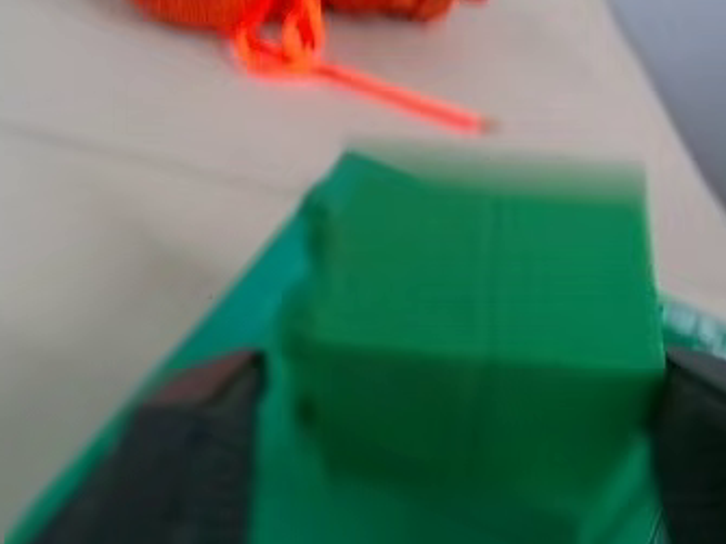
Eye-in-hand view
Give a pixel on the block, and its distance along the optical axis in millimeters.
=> (475, 337), 98mm
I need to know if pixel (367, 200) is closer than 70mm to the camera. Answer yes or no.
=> no
